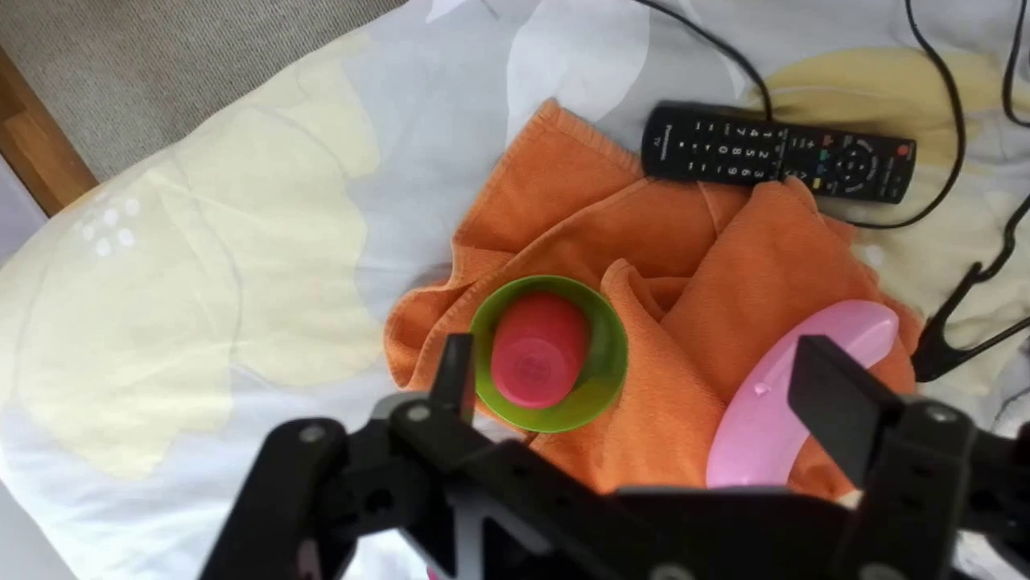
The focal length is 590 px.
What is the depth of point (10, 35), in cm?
101.6
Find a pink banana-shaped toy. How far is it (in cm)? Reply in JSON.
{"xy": [764, 395], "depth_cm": 37.5}
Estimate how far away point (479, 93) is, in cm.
43.7
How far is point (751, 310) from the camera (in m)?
0.412
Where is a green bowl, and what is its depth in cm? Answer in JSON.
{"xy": [605, 387], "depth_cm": 44.3}
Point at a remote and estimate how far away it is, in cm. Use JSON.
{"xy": [776, 152], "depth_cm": 44.5}
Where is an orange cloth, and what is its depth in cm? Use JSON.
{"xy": [693, 265], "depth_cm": 46.5}
